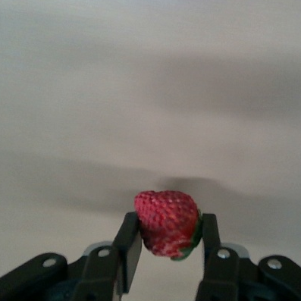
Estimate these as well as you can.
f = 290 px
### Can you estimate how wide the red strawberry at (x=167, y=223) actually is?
About 30 mm

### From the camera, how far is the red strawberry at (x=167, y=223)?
About 141 mm

